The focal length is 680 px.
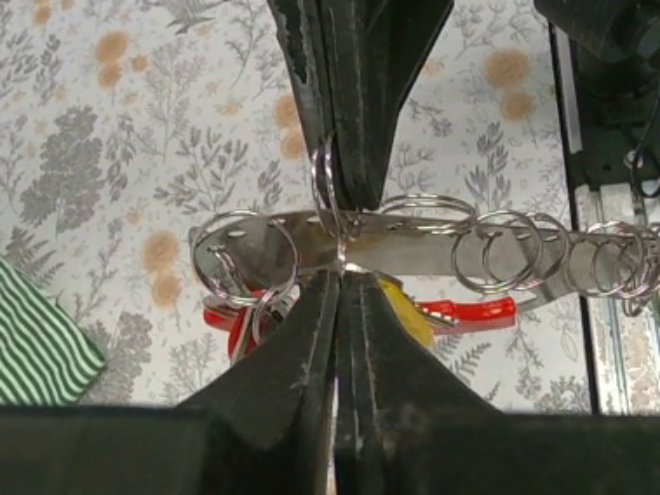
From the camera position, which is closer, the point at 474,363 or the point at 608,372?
the point at 608,372

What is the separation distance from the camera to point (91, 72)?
76.8 centimetres

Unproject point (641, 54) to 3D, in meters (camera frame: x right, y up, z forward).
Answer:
(0.207, 0.128, 0.434)

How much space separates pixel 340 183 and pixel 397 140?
0.460 metres

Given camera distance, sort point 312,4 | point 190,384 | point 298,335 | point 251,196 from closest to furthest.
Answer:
point 298,335 → point 312,4 → point 190,384 → point 251,196

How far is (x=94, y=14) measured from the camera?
0.803 meters

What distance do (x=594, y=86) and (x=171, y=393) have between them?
1.407 ft

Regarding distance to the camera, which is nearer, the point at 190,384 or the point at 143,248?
the point at 190,384

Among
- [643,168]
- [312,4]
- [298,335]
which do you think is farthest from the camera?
[643,168]

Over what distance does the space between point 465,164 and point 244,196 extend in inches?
8.09

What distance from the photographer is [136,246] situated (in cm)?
65.3

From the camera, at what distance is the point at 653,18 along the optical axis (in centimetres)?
41.5

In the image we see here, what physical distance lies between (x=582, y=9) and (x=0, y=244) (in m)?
0.606

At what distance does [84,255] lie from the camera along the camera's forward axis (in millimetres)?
673

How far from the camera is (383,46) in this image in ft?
0.531

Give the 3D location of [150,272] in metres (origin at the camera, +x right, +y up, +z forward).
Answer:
(-0.166, -0.023, 0.637)

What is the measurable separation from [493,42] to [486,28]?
1.8 cm

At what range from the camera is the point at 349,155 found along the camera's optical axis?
0.141 metres

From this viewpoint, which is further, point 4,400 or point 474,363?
point 4,400

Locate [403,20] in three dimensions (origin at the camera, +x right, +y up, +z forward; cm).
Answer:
(1.9, 6.0, 17.6)

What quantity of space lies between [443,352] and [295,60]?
0.404 m

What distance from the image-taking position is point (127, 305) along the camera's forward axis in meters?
0.633

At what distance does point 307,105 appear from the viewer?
0.142 meters
